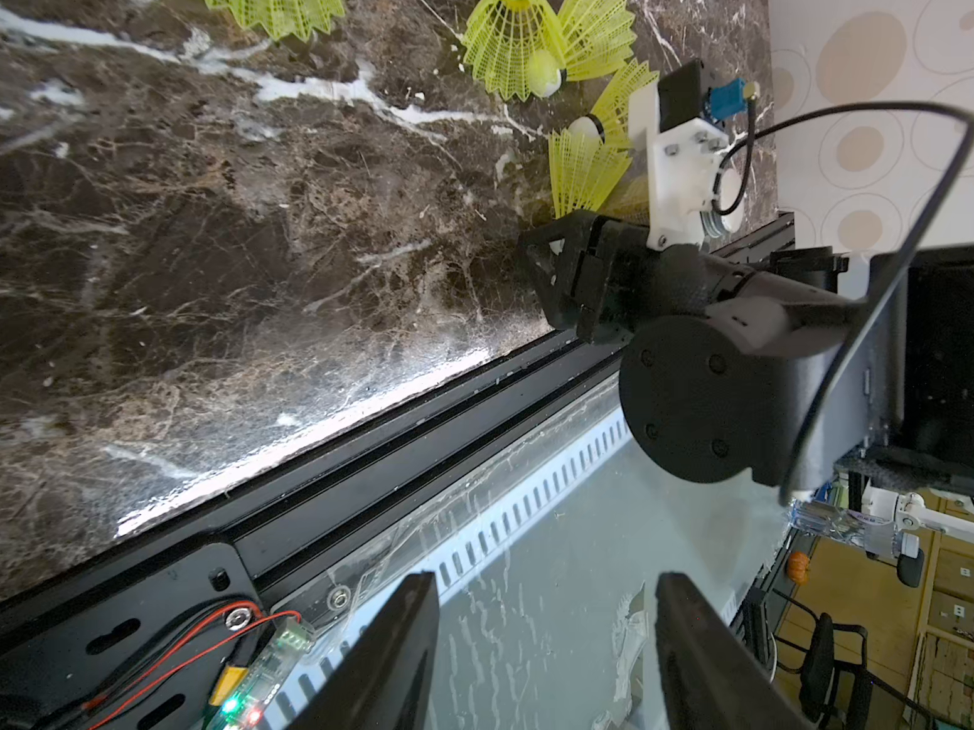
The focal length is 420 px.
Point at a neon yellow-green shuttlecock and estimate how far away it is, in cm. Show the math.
Pixel: (590, 163)
Opposite edges: (551, 174), (628, 168)
Apparent size = √((628 - 551)² + (174 - 168)²) = 77 px
Actual size ≈ 5.6 cm
Distance = focal length × actual size / apparent size = 420 × 5.6 / 77 = 30.5 cm
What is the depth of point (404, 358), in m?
0.26
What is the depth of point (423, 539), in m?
0.27
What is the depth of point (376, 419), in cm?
24.6
